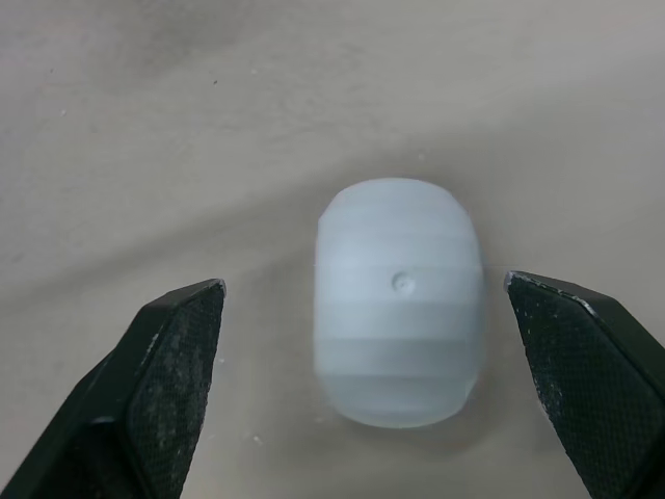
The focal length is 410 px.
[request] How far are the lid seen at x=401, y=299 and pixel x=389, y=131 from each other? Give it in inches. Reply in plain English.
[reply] ~2.4 in
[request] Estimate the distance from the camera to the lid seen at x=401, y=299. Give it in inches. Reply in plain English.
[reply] It's about 3.4 in away.
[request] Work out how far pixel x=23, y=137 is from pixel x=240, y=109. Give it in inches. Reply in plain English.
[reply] They're about 2.8 in apart.
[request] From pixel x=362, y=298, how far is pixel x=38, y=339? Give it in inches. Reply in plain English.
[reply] About 3.7 in.
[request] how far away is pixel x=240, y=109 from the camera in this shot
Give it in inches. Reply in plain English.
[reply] That's 5.2 in.
